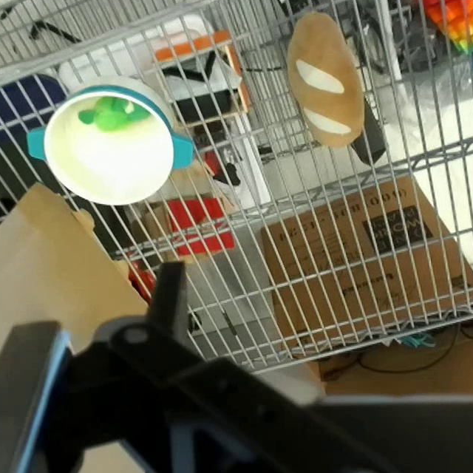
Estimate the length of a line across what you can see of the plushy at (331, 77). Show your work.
Real span: about 6.7 cm
Opposite edges: (292, 92), (356, 69)
Apparent span = sqrt((356 - 292)^2 + (92 - 69)^2) = 68 px
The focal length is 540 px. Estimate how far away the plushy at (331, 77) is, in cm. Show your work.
Depth = focal length * real span / apparent span = 540 * 6.7 / 68 = 53.2 cm
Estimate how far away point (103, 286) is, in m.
0.66
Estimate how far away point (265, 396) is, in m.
0.09
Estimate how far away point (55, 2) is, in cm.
116.8
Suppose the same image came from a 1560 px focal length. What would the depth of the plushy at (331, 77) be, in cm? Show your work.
Depth = focal length * real span / apparent span = 1560 * 6.7 / 68 = 153.7 cm
